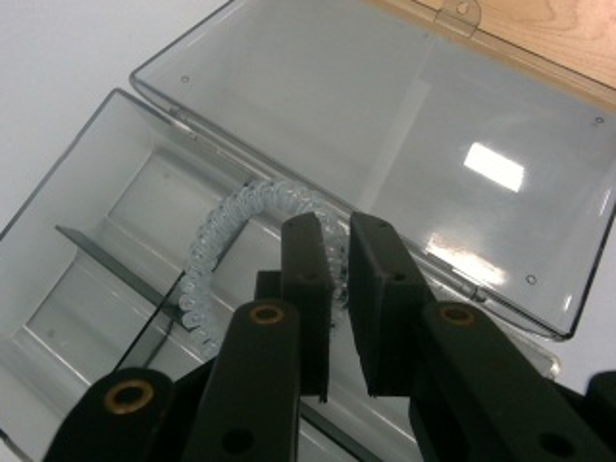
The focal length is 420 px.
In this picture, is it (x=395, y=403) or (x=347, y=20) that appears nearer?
(x=395, y=403)

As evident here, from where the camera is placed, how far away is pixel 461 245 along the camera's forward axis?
17.7 cm

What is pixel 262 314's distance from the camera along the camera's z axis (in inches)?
2.92

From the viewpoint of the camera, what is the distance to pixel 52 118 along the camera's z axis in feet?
0.696

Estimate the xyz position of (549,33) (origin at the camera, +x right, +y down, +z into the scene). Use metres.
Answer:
(0.118, -0.096, 0.207)

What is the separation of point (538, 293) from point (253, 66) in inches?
6.44

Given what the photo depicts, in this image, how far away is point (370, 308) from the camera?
8.3 centimetres

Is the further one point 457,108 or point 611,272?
point 457,108

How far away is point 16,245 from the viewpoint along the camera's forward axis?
0.519ft

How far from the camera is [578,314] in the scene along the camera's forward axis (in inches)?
6.61

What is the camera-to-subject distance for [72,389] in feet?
0.589

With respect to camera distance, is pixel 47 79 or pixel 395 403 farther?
pixel 47 79

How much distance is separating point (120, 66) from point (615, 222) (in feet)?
0.796

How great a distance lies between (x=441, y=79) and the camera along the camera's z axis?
19.5 centimetres

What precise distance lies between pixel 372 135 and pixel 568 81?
9.0 cm

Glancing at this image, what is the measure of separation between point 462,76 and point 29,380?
24.0 centimetres

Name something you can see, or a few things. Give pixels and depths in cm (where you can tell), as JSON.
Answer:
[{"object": "thin dark divider", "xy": [112, 264], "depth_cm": 18.2}, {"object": "open clear box", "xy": [31, 280]}, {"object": "clear spiral coil", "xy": [218, 235]}]

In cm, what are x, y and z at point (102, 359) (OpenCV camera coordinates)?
(-9.1, 5.7, 18.1)
